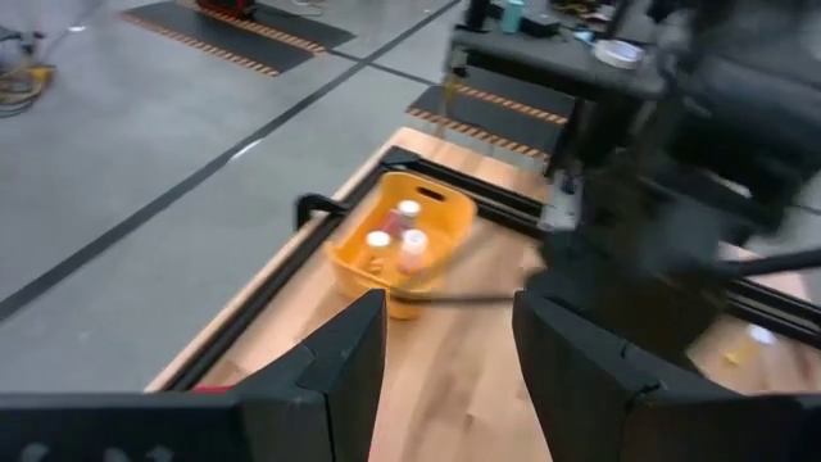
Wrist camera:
With respect to the gripper, is the white cap at pixel x=377, y=239 located on the left or on the right? Tell me briefly.
Answer: left
Project the fingertip-to-white cap at pixel x=377, y=239 vector onto the approach axis: how long is it? A rough figure will do. Tell me briefly.
Answer: The white cap at pixel x=377, y=239: 408mm.
